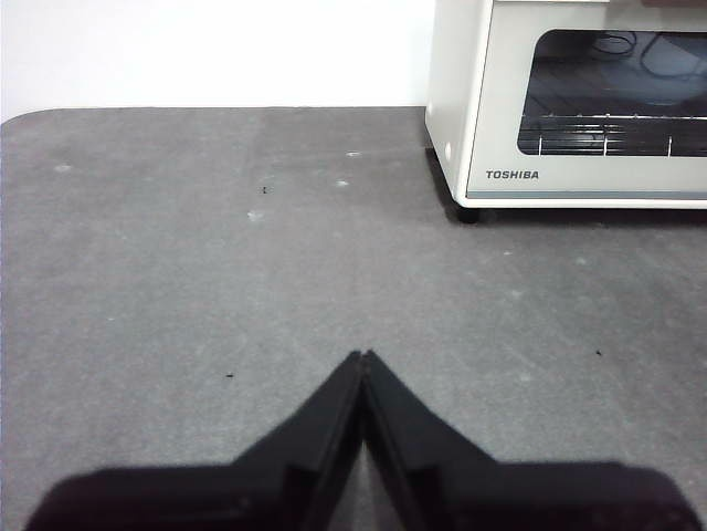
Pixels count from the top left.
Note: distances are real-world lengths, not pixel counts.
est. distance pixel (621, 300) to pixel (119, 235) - 0.379 m.
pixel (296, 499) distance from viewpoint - 0.062 m.
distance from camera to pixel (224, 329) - 0.313 m.
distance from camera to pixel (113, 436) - 0.247 m.
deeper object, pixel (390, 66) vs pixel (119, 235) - Pixel (390, 66).
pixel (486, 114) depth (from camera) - 0.366 m.
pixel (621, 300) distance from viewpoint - 0.344 m.
